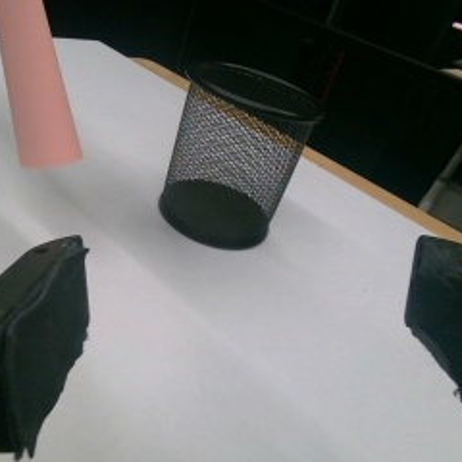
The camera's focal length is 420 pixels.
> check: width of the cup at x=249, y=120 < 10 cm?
Yep
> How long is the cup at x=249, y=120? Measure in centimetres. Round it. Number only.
13
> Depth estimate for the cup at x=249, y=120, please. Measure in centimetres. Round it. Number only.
23
